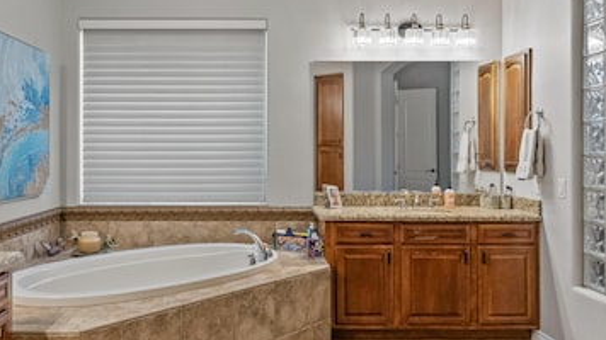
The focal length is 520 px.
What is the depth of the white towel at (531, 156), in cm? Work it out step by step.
Opposite edges: (535, 126), (530, 179)
Actual size: about 34.9 cm
Size in the image = sqrt((535 - 530)^2 + (179 - 126)^2) = 53 px
Depth = focal length * actual size / size in the image = 520 * 34.9 / 53 = 342.4 cm
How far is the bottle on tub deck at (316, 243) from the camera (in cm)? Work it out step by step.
Opposite edges: (313, 222), (316, 258)
Actual size: about 24.8 cm
Size in the image = sqrt((316 - 313)^2 + (258 - 222)^2) = 36 px
Depth = focal length * actual size / size in the image = 520 * 24.8 / 36 = 358.2 cm
